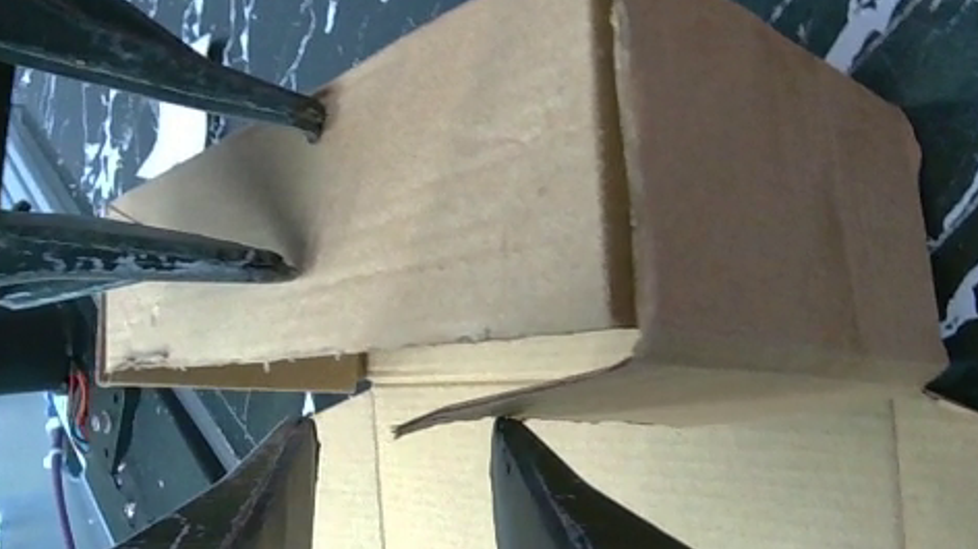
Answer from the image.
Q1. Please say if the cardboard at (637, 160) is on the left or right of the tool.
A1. Right.

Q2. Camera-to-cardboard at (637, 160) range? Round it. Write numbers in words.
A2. Ten centimetres.

